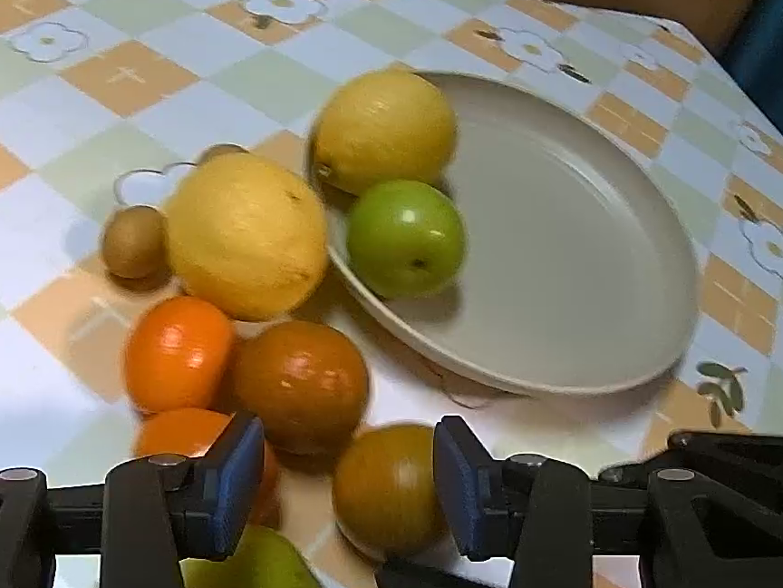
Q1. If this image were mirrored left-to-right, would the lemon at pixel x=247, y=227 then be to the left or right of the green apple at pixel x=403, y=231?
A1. Right.

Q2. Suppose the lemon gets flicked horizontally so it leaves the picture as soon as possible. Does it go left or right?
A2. Left.

